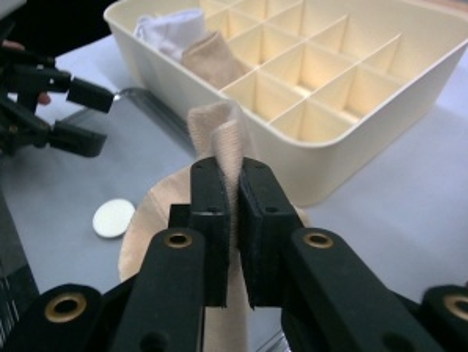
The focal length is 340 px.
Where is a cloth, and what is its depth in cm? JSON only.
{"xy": [209, 60], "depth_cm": 28.4}
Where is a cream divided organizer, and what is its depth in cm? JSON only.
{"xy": [336, 99], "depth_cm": 29.5}
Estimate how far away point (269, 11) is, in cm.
42.0
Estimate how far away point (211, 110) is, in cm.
12.8
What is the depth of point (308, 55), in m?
0.324
